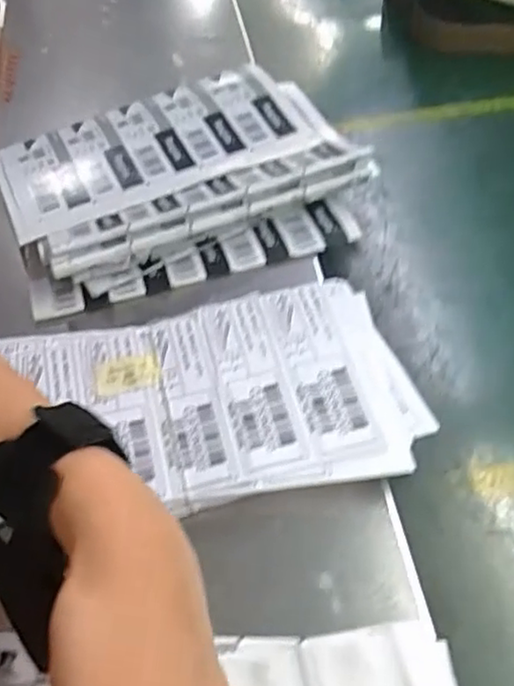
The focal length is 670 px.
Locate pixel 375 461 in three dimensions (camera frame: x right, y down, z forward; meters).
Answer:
(0.061, 0.063, 0.359)

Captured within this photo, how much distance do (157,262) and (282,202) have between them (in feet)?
0.32

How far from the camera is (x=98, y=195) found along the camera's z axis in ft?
1.62

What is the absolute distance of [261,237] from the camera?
48.5 centimetres

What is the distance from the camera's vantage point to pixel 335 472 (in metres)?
0.36

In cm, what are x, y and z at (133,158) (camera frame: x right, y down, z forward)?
(-10.0, -14.5, 52.3)

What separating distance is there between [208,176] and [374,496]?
263 mm

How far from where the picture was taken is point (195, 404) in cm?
38.5

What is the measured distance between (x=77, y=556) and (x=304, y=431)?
0.18 m

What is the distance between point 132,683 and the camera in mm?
204

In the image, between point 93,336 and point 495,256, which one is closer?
point 93,336

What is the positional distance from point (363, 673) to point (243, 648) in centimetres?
5.5

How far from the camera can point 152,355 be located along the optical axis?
0.41 meters

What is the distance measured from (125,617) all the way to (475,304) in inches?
13.93

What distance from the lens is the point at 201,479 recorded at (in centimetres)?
35.8

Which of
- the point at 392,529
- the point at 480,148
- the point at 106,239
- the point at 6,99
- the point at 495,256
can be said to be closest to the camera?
the point at 392,529

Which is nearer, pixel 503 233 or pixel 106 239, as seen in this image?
pixel 106 239

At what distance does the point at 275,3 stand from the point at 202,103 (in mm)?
343

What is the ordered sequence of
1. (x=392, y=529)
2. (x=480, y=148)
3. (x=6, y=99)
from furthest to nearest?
(x=6, y=99) → (x=480, y=148) → (x=392, y=529)

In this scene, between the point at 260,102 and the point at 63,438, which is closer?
the point at 63,438

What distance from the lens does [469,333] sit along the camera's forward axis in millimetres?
473

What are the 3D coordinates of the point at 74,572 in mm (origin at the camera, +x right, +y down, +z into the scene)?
(-61, 77, 215)

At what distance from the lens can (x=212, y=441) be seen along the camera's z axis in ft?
1.22
